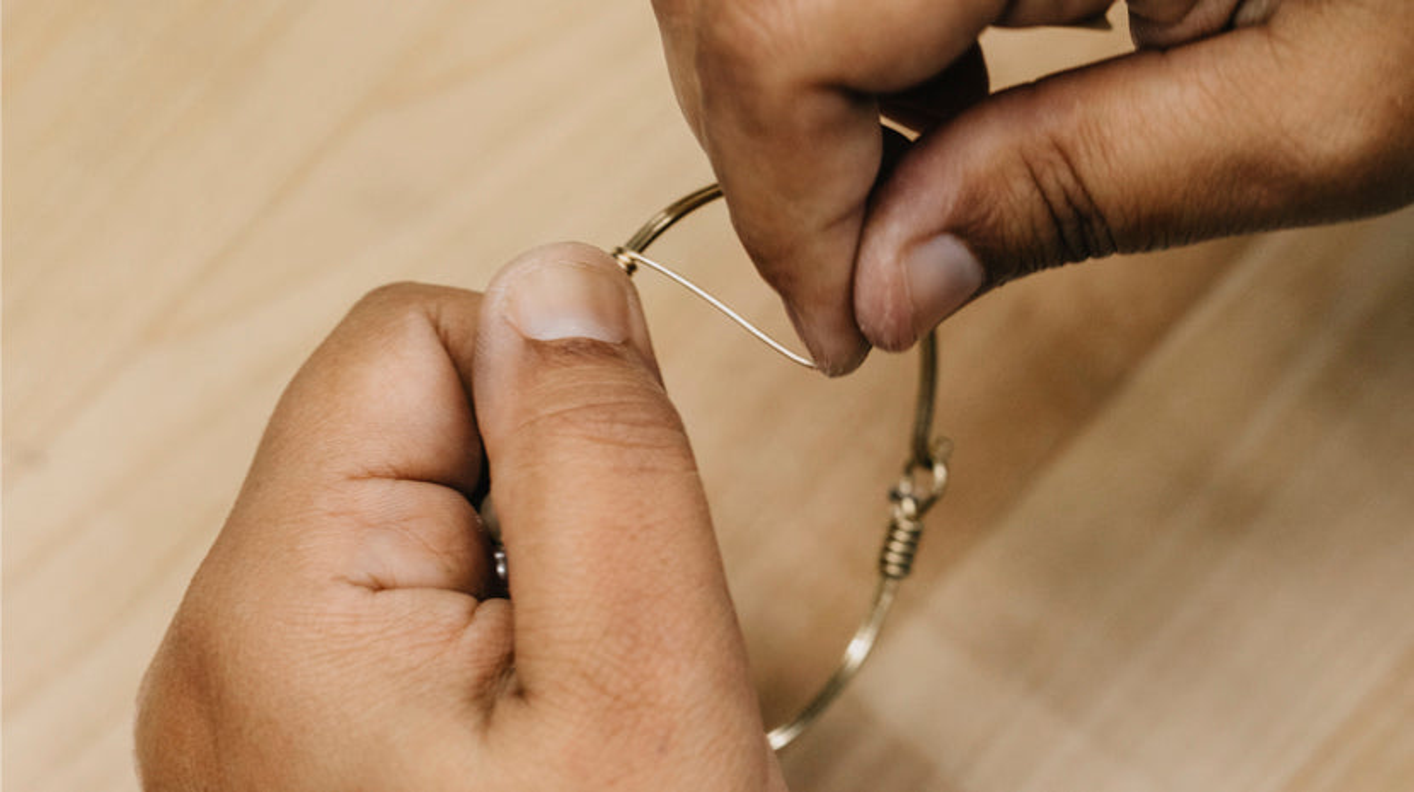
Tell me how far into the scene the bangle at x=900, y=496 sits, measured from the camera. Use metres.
0.239 metres
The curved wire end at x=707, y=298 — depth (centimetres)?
22.6 centimetres
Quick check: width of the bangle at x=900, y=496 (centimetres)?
6.0 centimetres
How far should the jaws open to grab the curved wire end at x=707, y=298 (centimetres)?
0.1 centimetres
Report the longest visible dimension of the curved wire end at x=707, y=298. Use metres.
0.027 metres
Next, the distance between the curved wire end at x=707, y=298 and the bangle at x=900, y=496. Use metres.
0.036 metres
